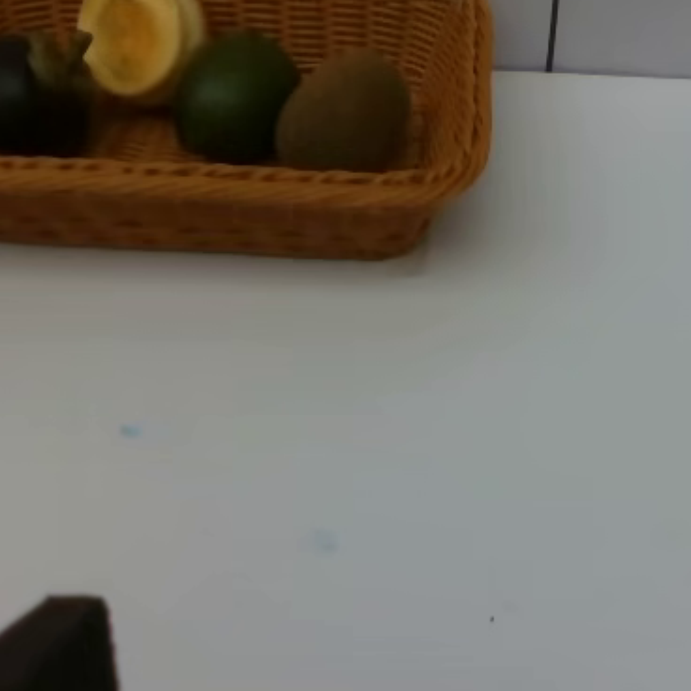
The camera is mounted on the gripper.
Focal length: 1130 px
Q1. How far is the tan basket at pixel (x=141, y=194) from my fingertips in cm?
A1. 40.2 cm

